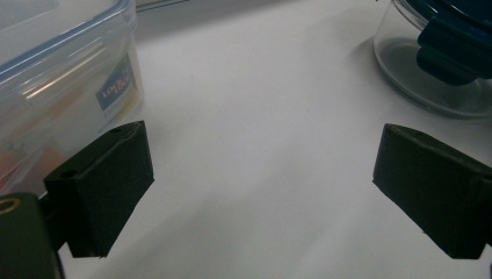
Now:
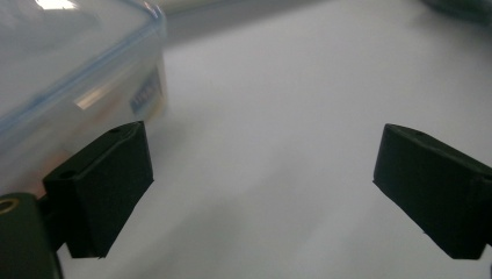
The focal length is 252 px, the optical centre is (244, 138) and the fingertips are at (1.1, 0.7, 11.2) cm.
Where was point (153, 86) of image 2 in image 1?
[124, 78]
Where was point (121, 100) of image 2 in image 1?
[84, 92]
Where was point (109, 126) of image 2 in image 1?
[72, 122]
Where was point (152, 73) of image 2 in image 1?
[122, 64]
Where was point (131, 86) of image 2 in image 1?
[96, 77]
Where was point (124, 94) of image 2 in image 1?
[88, 86]
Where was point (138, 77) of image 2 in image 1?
[105, 66]
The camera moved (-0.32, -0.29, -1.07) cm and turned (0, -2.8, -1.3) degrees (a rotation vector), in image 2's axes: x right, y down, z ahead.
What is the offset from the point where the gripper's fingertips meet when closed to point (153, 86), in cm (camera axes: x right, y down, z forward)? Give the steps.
Match in image 1: (124, 78)
Lens distortion: small
Corrected for the turn = (124, 78) rotated by (0, 2.8, 1.3) degrees = (140, 77)
Shift in x = 140 - 153 = -13 px
Pixels from centre = 140 - 244 = -104 px
Depth = (focal length * move right - pixels from centre * move ahead) / shift = (252 * (-0.32) - (-104) * (-1.07)) / (-13) = (-80.64 - 111.28) / (-13) = -191.92 / (-13) = 14.8 cm
Right of the camera = (x - centre x) * depth / focal length = (153 - 244) * 14.8 / 252 = -5.3 cm
Down from the camera = (y - centre y) * depth / focal length = (86 - 138) * 14.8 / 252 = -3.1 cm
Offset = (right, down, depth) - fingertips = (-5.3, -3.1, 14.8) - (1.1, 0.7, 11.2) = (-6.4, -3.8, 3.6) cm
Would closing now pinch that exact spot? no
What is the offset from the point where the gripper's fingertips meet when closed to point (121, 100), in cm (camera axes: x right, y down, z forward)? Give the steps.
Match in image 1: (84, 92)
Lens distortion: small
Corrected for the turn = (84, 92) rotated by (0, 2.8, 1.3) degrees = (102, 90)
Shift in x = 102 - 121 = -19 px
Pixels from centre = 102 - 244 = -142 px
Depth = (focal length * move right - pixels from centre * move ahead) / shift = (252 * (-0.32) - (-142) * (-1.07)) / (-19) = (-80.64 - 151.94) / (-19) = -232.58 / (-19) = 12.2 cm
Right of the camera = (x - centre x) * depth / focal length = (121 - 244) * 12.2 / 252 = -6.0 cm
Down from the camera = (y - centre y) * depth / focal length = (100 - 138) * 12.2 / 252 = -1.8 cm
Offset = (right, down, depth) - fingertips = (-6.0, -1.8, 12.2) - (1.1, 0.7, 11.2) = (-7.1, -2.5, 1.0) cm
Would closing now pinch that exact spot? no
